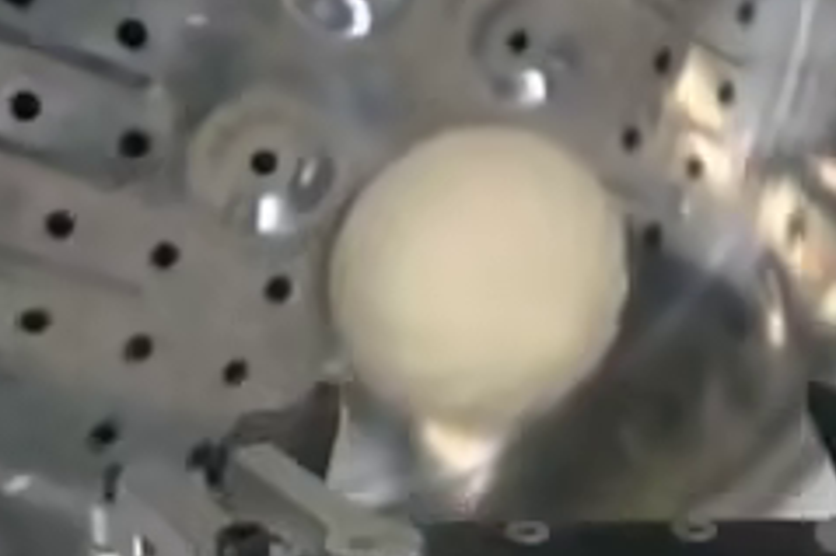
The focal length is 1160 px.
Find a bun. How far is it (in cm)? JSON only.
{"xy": [480, 264], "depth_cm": 27.8}
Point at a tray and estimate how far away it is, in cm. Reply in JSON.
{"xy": [106, 15], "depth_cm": 25.2}
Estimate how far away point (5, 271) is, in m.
0.26
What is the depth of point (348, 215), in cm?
28.6
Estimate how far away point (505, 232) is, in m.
0.28
